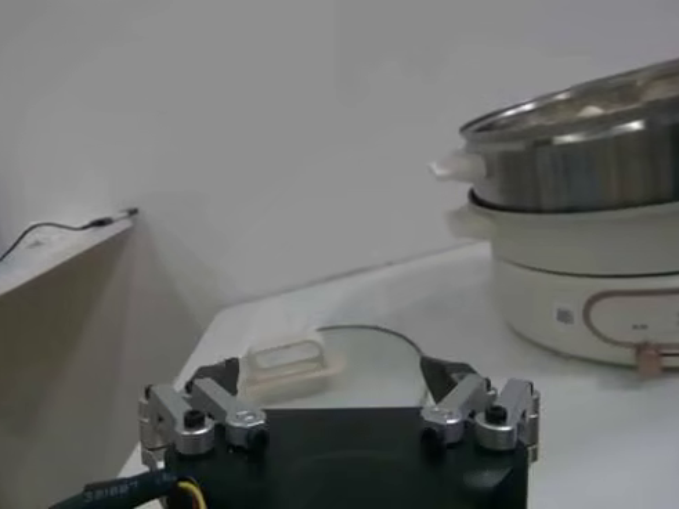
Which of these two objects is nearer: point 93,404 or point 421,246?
point 421,246

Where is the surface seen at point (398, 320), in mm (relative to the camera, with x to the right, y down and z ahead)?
(77, 86, 603)

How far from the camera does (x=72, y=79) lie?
721mm

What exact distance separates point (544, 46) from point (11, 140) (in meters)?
0.892

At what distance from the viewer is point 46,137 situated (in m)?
0.747

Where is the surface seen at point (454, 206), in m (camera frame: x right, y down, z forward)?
(0.194, -0.081, 0.791)

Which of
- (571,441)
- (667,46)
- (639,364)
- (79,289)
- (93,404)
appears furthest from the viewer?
(93,404)

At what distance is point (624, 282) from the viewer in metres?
0.370

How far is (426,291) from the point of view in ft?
2.187

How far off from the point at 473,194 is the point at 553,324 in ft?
0.506

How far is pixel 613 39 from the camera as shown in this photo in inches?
28.23

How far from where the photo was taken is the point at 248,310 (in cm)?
77.6

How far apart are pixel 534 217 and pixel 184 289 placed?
634 millimetres

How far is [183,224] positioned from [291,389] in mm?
426

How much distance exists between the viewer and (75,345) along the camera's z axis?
858 mm

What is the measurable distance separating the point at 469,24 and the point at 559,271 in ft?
1.560

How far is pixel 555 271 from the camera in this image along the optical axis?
0.408 metres

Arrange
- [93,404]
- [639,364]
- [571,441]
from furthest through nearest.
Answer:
[93,404]
[639,364]
[571,441]

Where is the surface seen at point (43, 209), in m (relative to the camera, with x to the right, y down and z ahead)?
(-0.536, -0.081, 0.782)

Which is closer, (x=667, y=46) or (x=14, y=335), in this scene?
(x=667, y=46)

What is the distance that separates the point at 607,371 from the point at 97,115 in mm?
796

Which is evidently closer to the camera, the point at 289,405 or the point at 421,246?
the point at 289,405

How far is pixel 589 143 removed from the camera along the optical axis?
345mm
